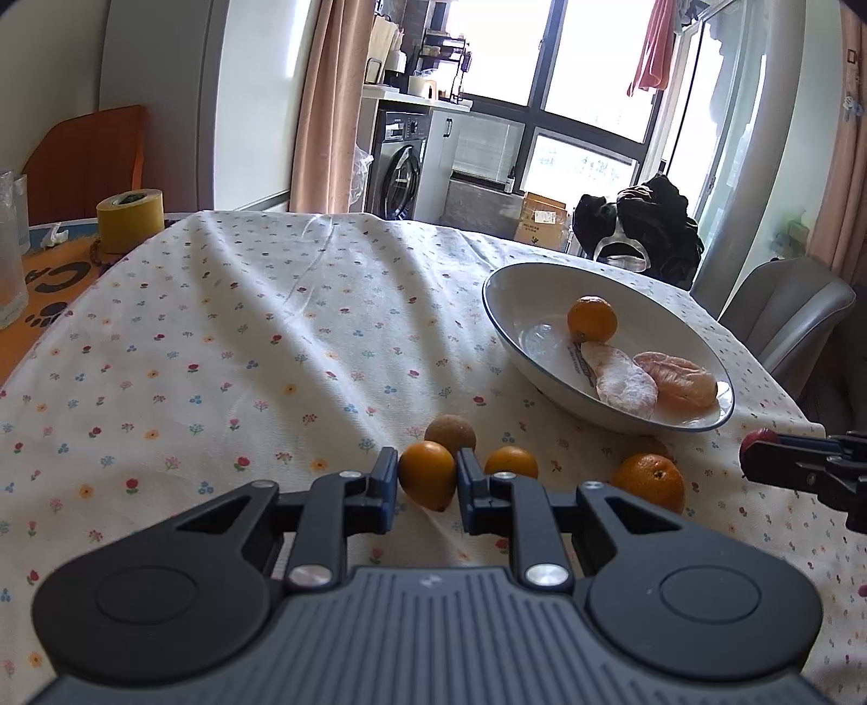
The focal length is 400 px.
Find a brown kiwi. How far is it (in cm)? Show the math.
Location: (450, 433)
Edge pixels: (431, 422), (476, 446)
Apparent size = √((476 - 431)² + (446 - 422)²) = 51 px
Physical size ≈ 2.4 cm
Depth = focal length · physical size / apparent size = 400 · 2.4 / 51 = 18.8 cm
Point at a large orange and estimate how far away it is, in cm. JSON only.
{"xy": [649, 481], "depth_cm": 16.2}
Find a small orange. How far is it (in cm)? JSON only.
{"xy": [427, 468], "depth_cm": 12.9}
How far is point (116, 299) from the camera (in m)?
0.238
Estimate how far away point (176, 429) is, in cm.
17.1
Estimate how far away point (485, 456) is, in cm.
19.6
